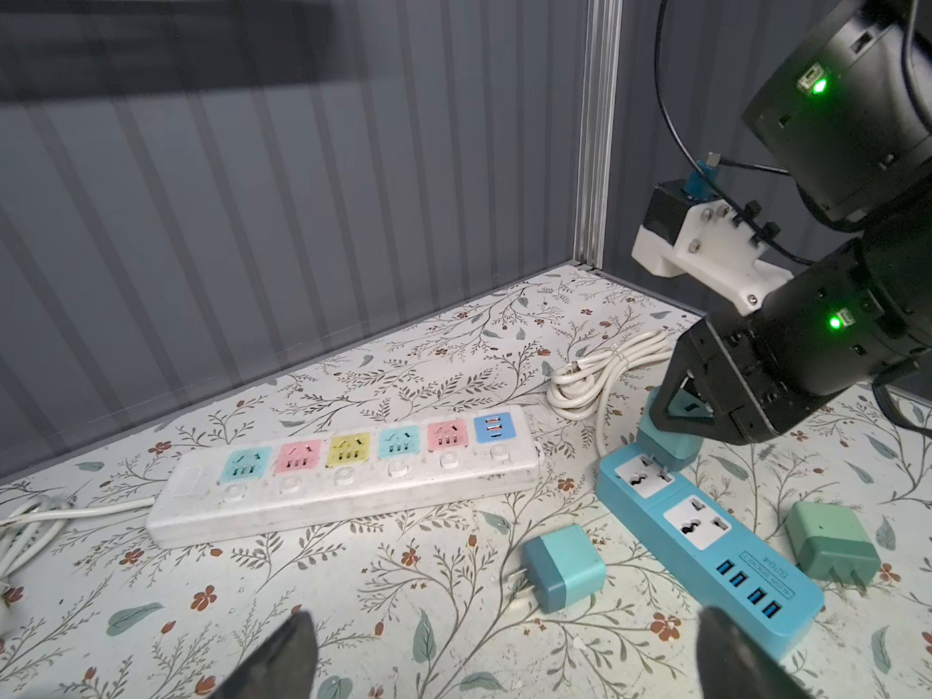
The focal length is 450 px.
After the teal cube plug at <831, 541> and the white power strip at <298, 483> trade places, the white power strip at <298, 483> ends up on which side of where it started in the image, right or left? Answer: right
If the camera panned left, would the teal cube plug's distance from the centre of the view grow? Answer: yes
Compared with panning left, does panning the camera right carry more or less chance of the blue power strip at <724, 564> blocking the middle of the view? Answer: more
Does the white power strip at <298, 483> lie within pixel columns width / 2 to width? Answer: no
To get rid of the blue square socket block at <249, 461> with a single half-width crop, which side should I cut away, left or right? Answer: left
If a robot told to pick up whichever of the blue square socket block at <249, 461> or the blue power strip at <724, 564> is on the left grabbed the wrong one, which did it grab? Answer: the blue power strip
